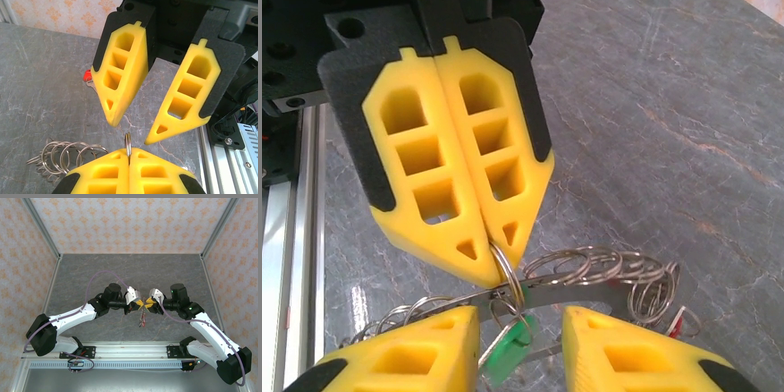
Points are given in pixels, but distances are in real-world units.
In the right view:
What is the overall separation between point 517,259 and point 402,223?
3.4 centimetres

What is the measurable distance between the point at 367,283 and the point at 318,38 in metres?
0.264

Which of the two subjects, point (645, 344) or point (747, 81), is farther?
point (747, 81)

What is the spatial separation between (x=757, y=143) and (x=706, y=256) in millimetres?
177

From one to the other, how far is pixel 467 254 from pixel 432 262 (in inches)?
0.41

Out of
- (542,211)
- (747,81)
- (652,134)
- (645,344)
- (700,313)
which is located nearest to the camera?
(645,344)

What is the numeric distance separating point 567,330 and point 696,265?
275mm

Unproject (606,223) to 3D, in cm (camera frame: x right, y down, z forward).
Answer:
(8.2, 2.7, 34.6)

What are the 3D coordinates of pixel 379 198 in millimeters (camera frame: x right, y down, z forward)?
(-35, 1, 84)

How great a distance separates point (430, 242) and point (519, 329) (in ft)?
0.140

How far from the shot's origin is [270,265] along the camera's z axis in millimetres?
324

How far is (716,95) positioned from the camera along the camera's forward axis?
0.456 meters

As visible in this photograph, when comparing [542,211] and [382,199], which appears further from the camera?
[542,211]

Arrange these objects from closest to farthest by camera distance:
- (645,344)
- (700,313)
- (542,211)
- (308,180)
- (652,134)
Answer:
(645,344) → (700,313) → (542,211) → (308,180) → (652,134)

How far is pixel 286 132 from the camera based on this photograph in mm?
409

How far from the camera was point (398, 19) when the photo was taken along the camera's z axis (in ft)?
0.288

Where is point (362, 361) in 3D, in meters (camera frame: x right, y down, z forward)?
(-0.030, 0.030, 0.064)

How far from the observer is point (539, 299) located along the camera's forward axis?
0.115m

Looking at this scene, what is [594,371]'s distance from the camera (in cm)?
6.2

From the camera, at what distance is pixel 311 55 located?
0.096m

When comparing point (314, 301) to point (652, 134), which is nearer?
point (314, 301)

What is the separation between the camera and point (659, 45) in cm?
52.7

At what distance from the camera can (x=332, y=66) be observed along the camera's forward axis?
8.0cm
